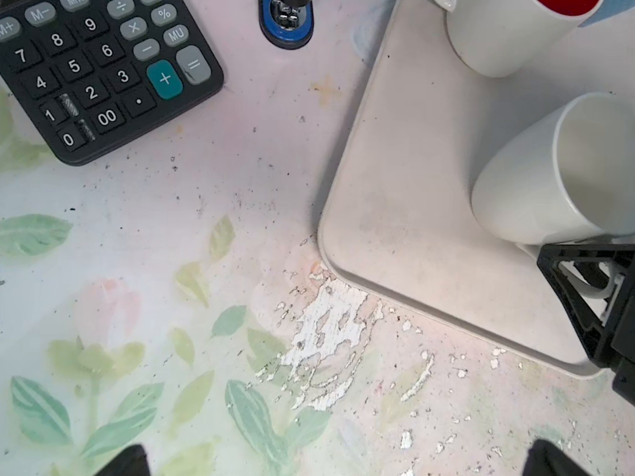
Give me the range from the camera to the red-lined mug at (514, 0). Use inches.
10.0 inches

How far is the red-lined mug at (514, 0) located from pixel (18, 377) (inches)?
15.3 inches

How far from pixel (380, 381) is pixel (162, 181) (inches)?
8.1 inches

In this picture, how far from the camera is pixel (237, 390) (inches)?
10.4 inches

Tell me the distance from the viewpoint to pixel (162, 181). Use inches.
10.7 inches

